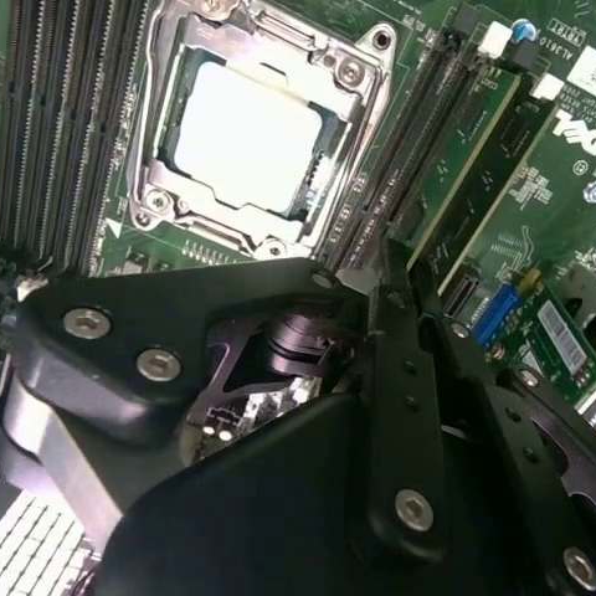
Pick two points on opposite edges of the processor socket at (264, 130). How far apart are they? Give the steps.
Physical size ≈ 7.5 cm
Edges: (147, 110), (364, 148)
Size in pixels = √((364 - 147)² + (148 - 110)²) = 220 px
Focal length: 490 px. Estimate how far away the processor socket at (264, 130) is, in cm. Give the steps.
Depth = focal length · physical size / size in pixels = 490 · 7.5 / 220 = 16.7 cm
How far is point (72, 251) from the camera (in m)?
0.195
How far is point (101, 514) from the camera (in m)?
0.066
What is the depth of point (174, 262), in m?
0.198
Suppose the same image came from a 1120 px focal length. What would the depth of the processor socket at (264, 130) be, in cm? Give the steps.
Depth = focal length · physical size / size in pixels = 1120 · 7.5 / 220 = 38.2 cm
